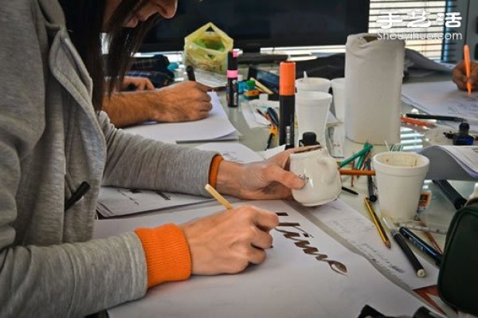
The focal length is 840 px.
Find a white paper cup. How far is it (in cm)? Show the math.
Location: (399, 182)
Edge pixels: (397, 218), (401, 151)
Apparent span = √((401 - 397)² + (218 - 151)²) = 67 px
True span ≈ 10.0 cm
Depth = focal length · true span / apparent span = 840 · 10.0 / 67 = 125.4 cm
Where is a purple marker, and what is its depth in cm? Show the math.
Location: (232, 80)
Edge pixels: (232, 51), (233, 106)
Apparent span = √((233 - 232)² + (106 - 51)²) = 55 px
True span ≈ 12.8 cm
Depth = focal length · true span / apparent span = 840 · 12.8 / 55 = 195.5 cm
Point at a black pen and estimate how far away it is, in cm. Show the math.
Location: (406, 250)
Edge pixels: (383, 217), (424, 276)
Apparent span = √((424 - 383)² + (276 - 217)²) = 72 px
True span ≈ 9.8 cm
Depth = focal length · true span / apparent span = 840 · 9.8 / 72 = 114.3 cm
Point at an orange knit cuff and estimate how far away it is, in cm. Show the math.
Location: (165, 253)
Edge pixels: (156, 227), (174, 280)
Apparent span = √((174 - 156)² + (280 - 227)²) = 56 px
True span ≈ 7.3 cm
Depth = focal length · true span / apparent span = 840 · 7.3 / 56 = 109.5 cm
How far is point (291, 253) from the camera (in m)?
1.164
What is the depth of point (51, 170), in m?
1.111
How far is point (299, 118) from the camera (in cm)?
160.8
